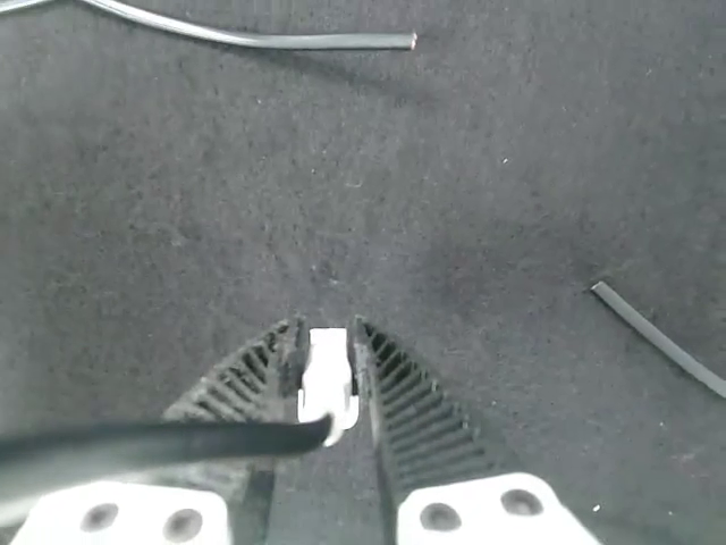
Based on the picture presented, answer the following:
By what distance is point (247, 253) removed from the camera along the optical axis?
0.183 meters

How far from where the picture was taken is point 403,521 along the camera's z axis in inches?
2.89

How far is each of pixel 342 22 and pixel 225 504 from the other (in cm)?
15.2

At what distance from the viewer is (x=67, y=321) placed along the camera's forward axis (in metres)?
0.190

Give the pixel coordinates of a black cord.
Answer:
[148, 445]

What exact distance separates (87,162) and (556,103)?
16.2 centimetres

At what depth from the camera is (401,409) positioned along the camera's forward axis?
9.7 centimetres

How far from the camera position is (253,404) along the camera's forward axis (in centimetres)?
9.8

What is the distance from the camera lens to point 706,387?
18.0cm

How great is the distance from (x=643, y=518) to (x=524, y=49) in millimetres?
171

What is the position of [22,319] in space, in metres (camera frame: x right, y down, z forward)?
(-0.124, 0.020, 0.191)

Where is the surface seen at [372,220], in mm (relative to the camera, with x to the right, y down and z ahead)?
(6, -15, 179)

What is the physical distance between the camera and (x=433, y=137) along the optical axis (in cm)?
17.5

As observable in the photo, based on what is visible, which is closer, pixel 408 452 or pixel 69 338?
pixel 408 452

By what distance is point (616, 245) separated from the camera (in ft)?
0.575

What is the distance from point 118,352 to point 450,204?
0.132m

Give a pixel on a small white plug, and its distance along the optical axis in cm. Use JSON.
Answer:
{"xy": [326, 380], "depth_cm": 11.7}

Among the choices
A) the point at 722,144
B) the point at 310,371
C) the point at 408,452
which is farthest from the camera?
the point at 722,144

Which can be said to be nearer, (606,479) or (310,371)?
(310,371)
